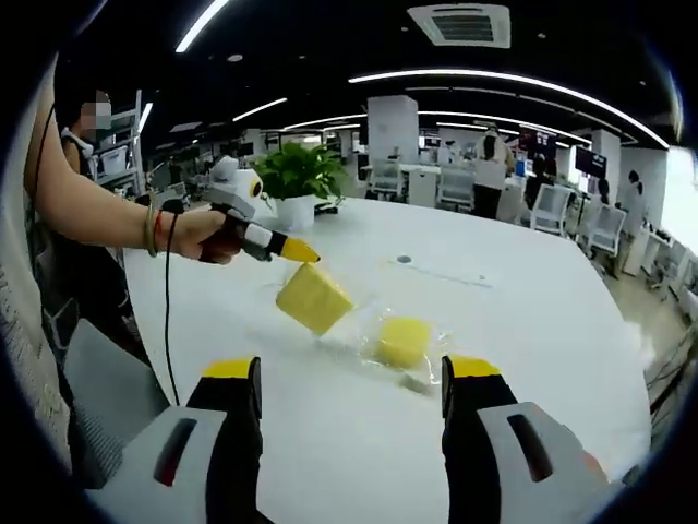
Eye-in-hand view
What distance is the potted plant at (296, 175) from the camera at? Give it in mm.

737

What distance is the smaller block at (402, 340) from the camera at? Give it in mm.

312

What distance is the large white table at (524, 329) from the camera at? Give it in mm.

335

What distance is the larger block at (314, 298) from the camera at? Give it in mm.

299

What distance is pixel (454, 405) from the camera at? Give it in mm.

64

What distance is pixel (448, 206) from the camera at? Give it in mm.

2925

